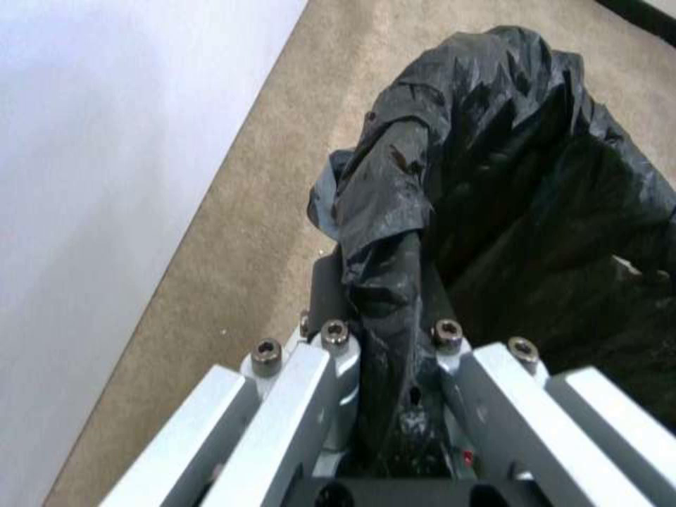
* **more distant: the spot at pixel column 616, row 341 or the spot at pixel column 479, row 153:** The spot at pixel column 616, row 341.
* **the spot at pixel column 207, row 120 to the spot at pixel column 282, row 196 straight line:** 0.15 meters.
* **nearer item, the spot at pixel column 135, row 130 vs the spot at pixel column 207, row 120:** The spot at pixel column 135, row 130.
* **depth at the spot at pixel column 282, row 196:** 0.54 meters.
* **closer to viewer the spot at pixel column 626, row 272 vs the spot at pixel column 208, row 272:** The spot at pixel column 626, row 272.
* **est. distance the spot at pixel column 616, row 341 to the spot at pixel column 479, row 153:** 0.13 meters.
